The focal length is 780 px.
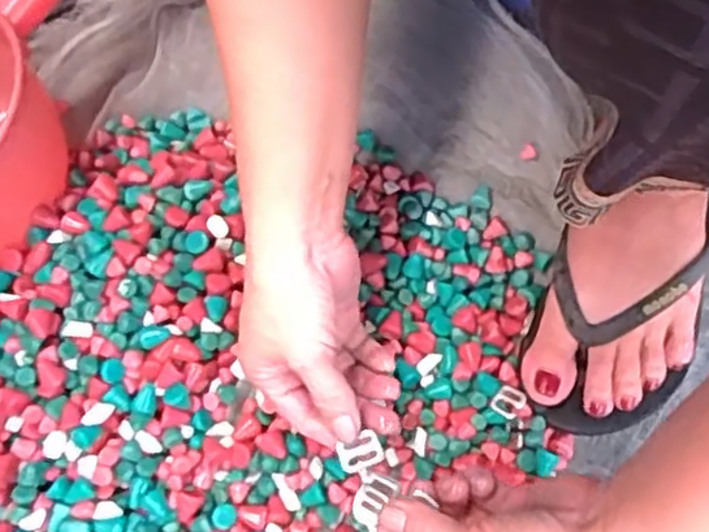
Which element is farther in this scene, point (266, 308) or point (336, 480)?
point (336, 480)

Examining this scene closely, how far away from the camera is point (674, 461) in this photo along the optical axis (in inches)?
12.66

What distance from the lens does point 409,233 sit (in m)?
0.50

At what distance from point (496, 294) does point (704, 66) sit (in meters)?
0.31

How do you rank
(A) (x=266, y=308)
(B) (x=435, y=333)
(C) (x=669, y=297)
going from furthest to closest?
(B) (x=435, y=333)
(C) (x=669, y=297)
(A) (x=266, y=308)

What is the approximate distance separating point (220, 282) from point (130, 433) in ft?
0.33

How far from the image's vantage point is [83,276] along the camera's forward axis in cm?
47.4

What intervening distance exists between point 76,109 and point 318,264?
27.2 centimetres

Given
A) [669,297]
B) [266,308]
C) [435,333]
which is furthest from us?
[435,333]

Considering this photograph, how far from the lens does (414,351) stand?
0.48m

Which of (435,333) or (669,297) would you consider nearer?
(669,297)

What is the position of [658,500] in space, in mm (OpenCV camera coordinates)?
(125, 95, 317)

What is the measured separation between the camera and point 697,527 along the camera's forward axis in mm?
306

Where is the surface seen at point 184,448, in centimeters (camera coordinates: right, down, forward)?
(-9.8, 10.5, 47.2)

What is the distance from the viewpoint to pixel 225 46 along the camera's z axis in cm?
35.0

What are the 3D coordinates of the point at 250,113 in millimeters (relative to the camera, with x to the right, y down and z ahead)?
(-47, -71, 357)

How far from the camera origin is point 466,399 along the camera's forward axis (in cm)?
46.9

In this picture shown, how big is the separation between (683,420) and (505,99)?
10.59 inches

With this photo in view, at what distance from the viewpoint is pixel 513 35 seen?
0.51 metres

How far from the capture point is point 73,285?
0.47 m

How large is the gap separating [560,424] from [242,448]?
0.616 ft

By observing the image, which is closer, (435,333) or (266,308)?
(266,308)

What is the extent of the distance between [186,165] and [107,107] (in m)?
0.09
